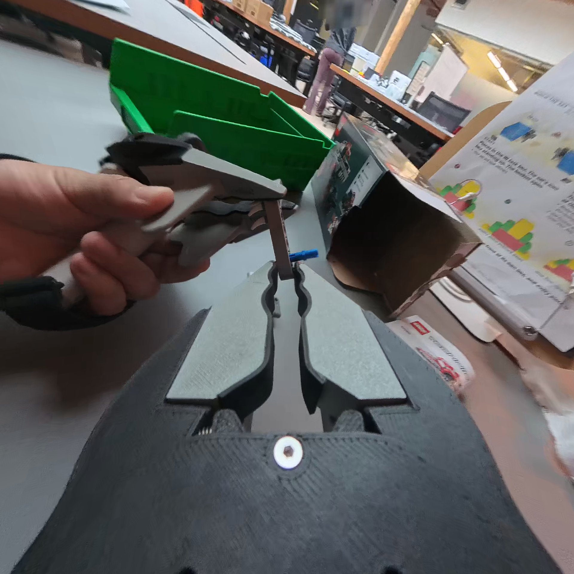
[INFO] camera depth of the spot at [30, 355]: 162 millimeters
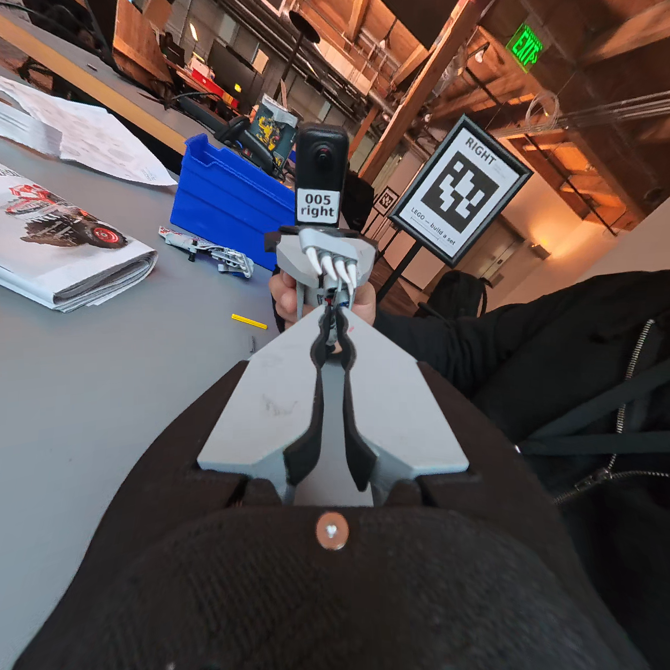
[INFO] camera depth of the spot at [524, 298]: 4808 millimeters
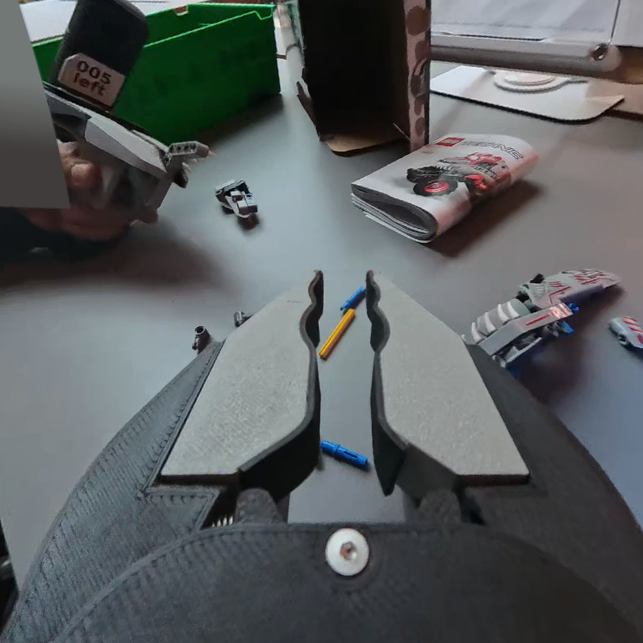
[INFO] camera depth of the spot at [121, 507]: 63 millimeters
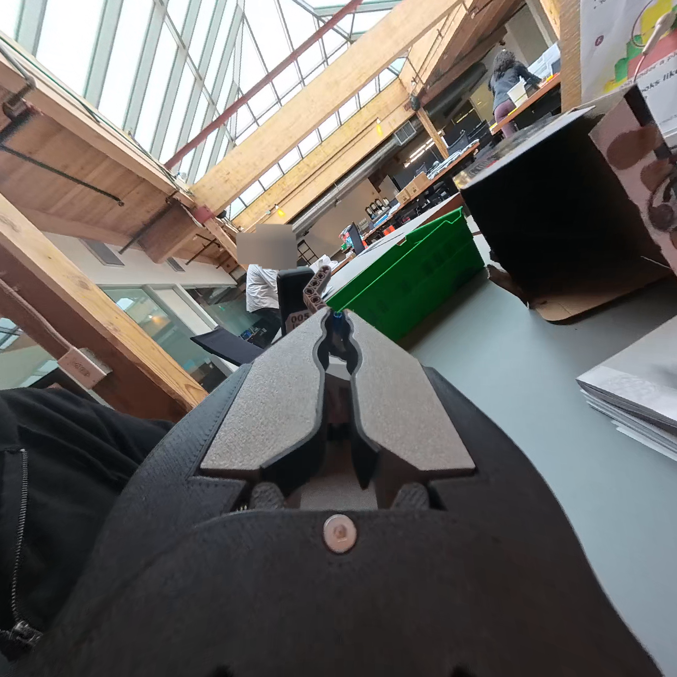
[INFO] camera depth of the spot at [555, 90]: 1620 millimeters
